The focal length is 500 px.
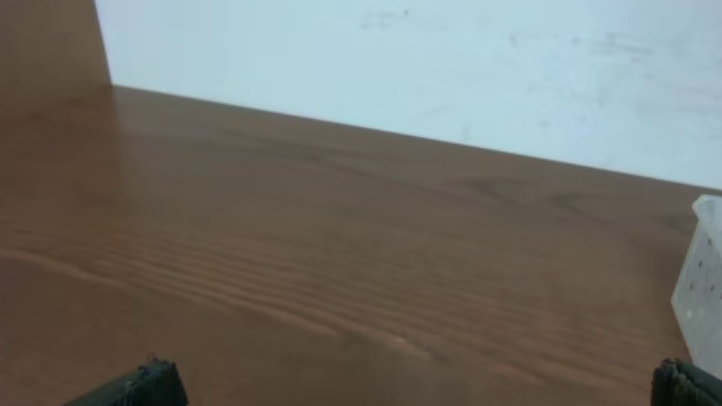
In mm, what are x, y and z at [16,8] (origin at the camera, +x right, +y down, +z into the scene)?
(-371, -210, 583)

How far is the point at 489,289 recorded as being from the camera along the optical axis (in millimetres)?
379

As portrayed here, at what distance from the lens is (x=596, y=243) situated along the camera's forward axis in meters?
0.44

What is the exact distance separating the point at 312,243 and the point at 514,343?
7.21 inches

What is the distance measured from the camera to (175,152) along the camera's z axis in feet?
1.84

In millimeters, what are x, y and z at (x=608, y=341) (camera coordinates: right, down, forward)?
(173, 97, 333)

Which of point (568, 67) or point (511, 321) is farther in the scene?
point (568, 67)

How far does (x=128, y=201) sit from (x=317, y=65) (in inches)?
10.91

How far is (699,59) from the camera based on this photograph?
49.7 centimetres

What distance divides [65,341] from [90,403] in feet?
0.95

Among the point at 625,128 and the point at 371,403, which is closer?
the point at 371,403

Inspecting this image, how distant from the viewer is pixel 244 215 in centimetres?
45.7

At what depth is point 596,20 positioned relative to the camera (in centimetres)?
51.1

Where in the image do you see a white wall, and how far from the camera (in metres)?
(534, 25), 0.532 metres

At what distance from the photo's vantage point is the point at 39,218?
439mm

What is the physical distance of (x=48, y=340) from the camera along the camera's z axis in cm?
32.4

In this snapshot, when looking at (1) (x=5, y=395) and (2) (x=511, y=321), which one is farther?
(2) (x=511, y=321)

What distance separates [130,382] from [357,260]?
0.32 m
